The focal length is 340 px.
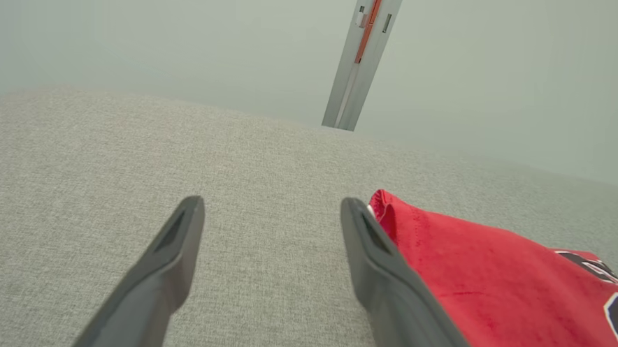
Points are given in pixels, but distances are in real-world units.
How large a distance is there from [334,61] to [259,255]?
605mm

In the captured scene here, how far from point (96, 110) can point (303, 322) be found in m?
0.332

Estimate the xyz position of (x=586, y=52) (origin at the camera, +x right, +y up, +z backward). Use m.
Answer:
(0.585, 0.257, -0.790)

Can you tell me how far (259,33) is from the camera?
0.704 m

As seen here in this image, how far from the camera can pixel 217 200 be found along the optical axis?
10.67 inches

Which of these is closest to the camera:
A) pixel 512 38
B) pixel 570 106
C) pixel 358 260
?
pixel 358 260

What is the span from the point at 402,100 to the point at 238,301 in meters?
0.693

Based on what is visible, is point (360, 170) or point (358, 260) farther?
point (360, 170)

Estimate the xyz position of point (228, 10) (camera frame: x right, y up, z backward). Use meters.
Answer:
(-0.159, 0.328, -0.674)

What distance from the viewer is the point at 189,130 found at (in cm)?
36.2

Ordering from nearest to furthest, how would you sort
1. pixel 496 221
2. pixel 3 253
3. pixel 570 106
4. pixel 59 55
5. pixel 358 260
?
pixel 358 260, pixel 3 253, pixel 496 221, pixel 59 55, pixel 570 106

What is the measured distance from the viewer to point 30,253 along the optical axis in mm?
187

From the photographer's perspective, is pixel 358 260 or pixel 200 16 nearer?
pixel 358 260

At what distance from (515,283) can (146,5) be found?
74.2 cm

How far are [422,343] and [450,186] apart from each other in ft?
1.177

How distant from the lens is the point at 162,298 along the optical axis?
0.069m

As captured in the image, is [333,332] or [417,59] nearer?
[333,332]

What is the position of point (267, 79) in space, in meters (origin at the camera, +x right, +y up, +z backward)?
(-0.092, 0.209, -0.755)

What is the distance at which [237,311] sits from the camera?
0.196m

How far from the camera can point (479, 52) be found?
76.2 centimetres

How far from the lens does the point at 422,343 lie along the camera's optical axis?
6.5 centimetres

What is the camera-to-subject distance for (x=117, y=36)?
671mm

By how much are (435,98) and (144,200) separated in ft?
2.340
